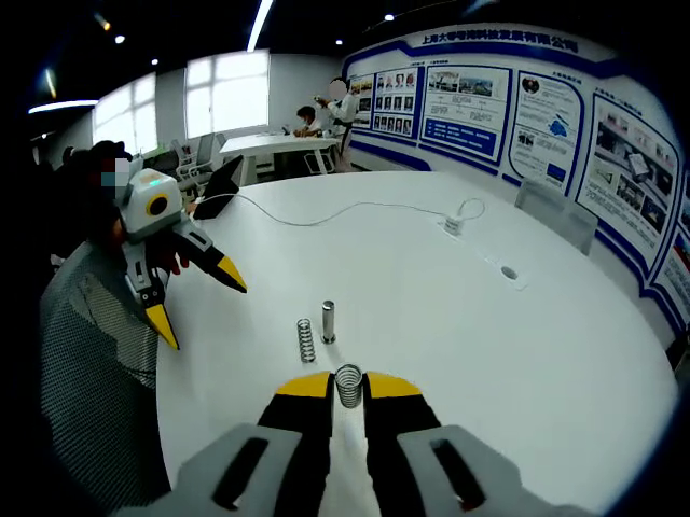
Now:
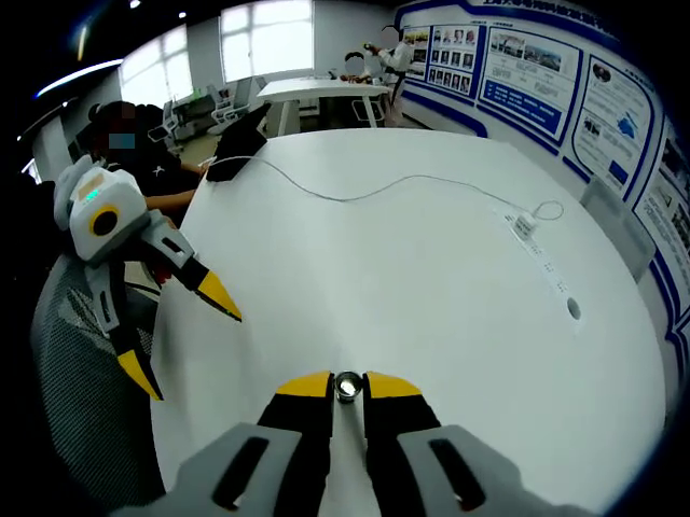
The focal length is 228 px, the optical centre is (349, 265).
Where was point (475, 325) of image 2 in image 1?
[420, 286]
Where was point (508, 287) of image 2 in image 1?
[443, 262]
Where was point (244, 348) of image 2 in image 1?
[246, 317]
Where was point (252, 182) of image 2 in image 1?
[234, 217]
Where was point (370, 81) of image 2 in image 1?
[320, 134]
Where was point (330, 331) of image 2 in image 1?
[311, 298]
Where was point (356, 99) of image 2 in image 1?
[308, 153]
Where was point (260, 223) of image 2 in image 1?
[247, 242]
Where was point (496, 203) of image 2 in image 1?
[429, 214]
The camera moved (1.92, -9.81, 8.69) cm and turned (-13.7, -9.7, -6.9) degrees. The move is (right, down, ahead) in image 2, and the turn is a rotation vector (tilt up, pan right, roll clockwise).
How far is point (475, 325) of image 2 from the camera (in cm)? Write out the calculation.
Match in image 1: (420, 286)
Lens distortion: too large to triangulate
Depth by eye ≈ 22.3 cm
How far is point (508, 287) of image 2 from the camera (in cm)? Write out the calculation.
Match in image 1: (443, 262)
Lens distortion: too large to triangulate
Depth by eye ≈ 25.6 cm
